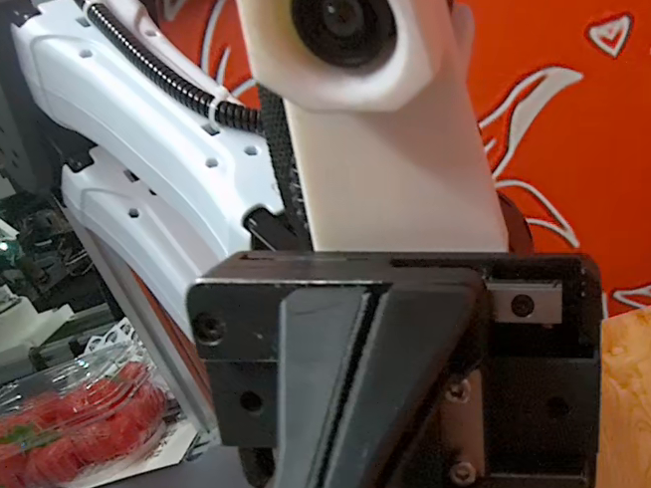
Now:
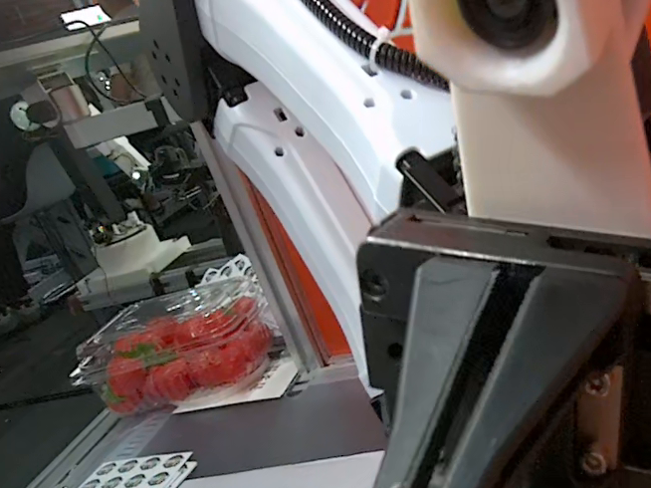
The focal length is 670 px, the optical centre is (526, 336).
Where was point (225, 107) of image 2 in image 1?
[70, 173]
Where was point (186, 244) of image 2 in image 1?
[68, 313]
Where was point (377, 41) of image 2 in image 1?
[216, 99]
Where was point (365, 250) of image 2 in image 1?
moved
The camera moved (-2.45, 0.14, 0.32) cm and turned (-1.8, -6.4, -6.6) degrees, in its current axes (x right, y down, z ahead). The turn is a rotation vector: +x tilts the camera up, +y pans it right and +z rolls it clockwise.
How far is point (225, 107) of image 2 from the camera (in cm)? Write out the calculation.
Match in image 1: (70, 173)
Lens distortion: small, but non-square pixels can throw off triangulation
Estimated depth ≈ 40.3 cm
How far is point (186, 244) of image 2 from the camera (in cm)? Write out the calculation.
Match in image 1: (68, 313)
Lens distortion: small, but non-square pixels can throw off triangulation
Estimated depth ≈ 133.1 cm
